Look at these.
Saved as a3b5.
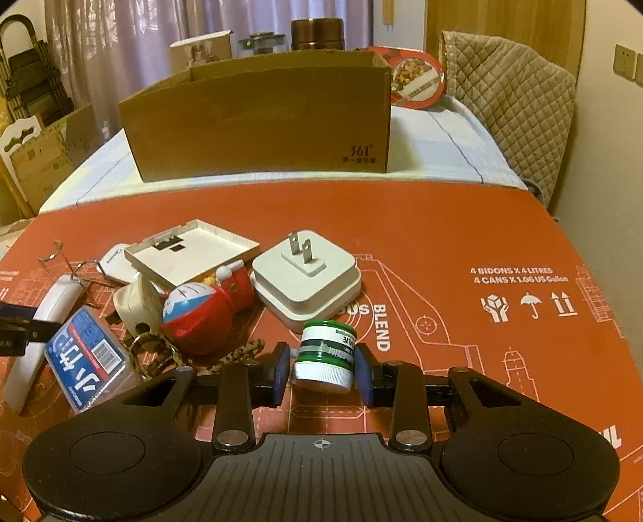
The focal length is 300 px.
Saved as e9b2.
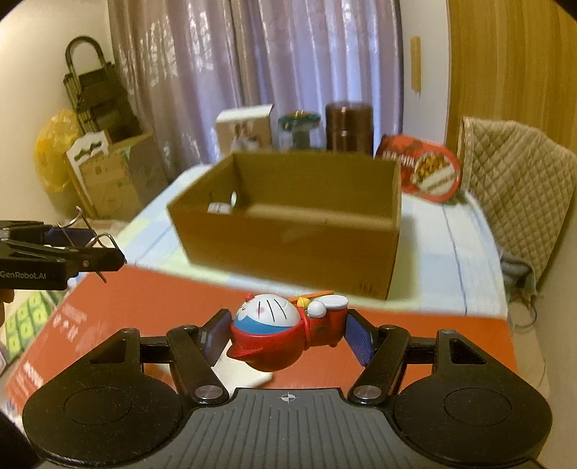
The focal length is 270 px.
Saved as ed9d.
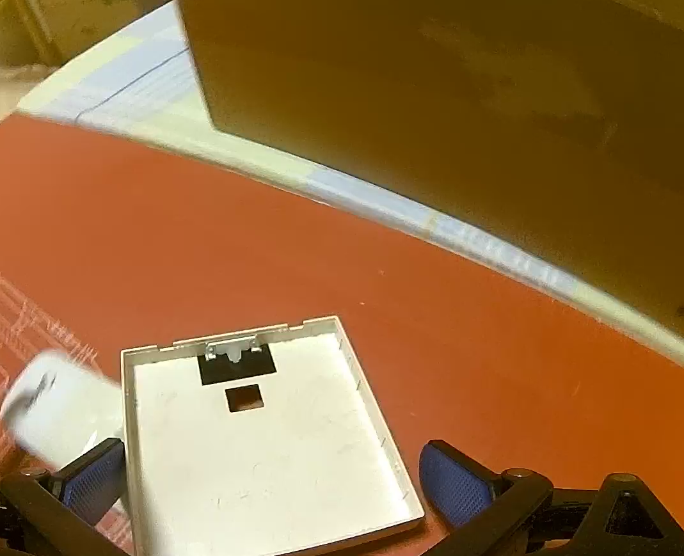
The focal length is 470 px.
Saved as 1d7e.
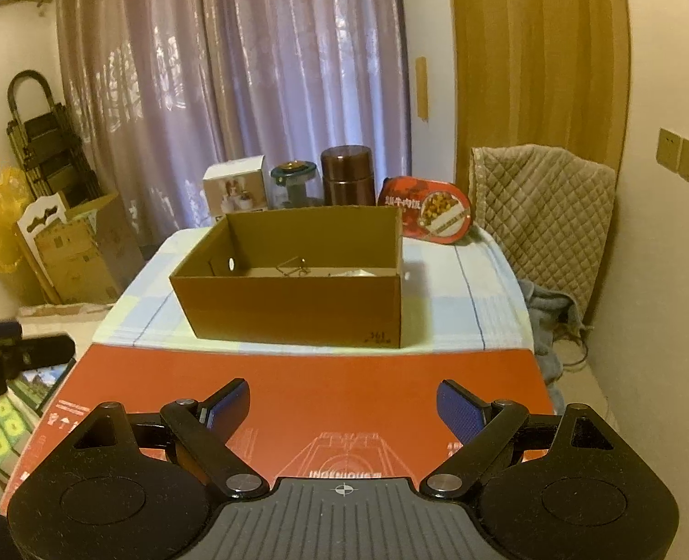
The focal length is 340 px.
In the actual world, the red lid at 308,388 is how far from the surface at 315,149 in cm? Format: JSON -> {"value_cm": 132}
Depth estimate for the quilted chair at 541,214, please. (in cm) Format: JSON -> {"value_cm": 72}
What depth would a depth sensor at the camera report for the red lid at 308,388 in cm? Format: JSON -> {"value_cm": 44}
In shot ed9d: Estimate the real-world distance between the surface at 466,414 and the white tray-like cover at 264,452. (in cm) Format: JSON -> {"value_cm": 8}
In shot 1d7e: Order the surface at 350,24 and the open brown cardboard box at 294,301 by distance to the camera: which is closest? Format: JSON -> {"value": "open brown cardboard box at 294,301"}
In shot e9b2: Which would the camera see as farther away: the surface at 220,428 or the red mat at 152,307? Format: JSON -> {"value": "red mat at 152,307"}
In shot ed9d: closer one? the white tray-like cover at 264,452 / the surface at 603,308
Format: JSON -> {"value": "white tray-like cover at 264,452"}
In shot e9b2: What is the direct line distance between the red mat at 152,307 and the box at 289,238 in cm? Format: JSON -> {"value_cm": 25}
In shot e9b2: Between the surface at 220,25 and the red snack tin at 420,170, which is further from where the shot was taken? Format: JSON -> {"value": "surface at 220,25"}
